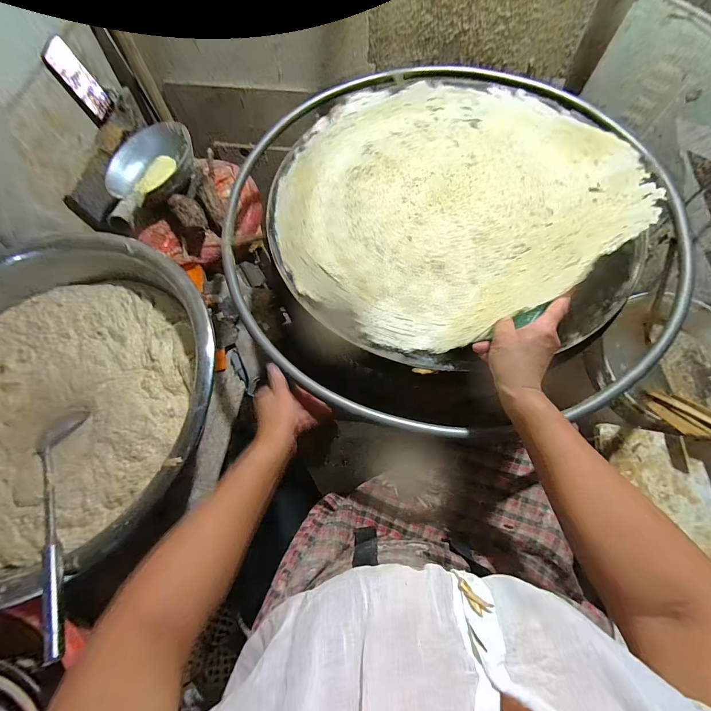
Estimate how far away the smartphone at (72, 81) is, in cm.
81.6
